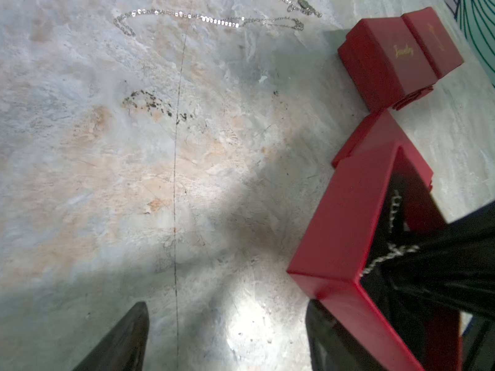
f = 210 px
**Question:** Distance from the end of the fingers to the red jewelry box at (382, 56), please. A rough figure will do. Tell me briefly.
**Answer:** My estimate: 26 cm.

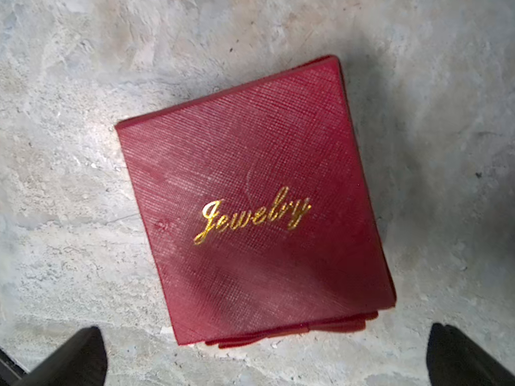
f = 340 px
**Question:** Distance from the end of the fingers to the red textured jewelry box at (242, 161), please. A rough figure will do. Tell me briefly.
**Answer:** My estimate: 6 cm.

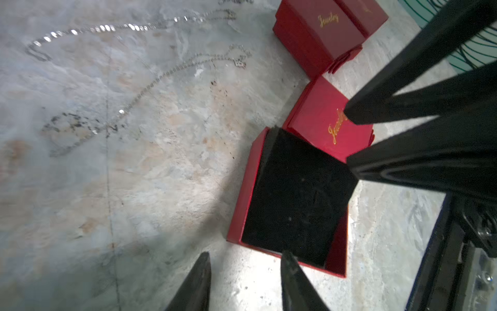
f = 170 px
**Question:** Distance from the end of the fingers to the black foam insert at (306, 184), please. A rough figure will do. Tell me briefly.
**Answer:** My estimate: 6 cm.

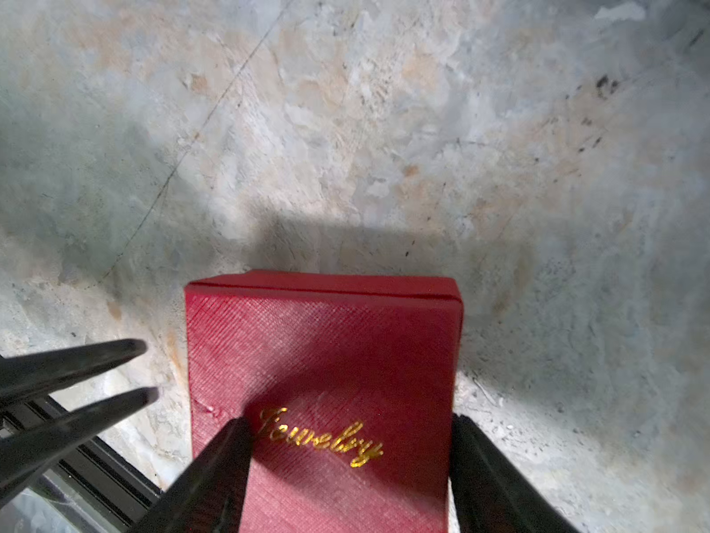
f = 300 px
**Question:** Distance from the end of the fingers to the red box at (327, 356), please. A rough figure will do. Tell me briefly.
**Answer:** My estimate: 3 cm.

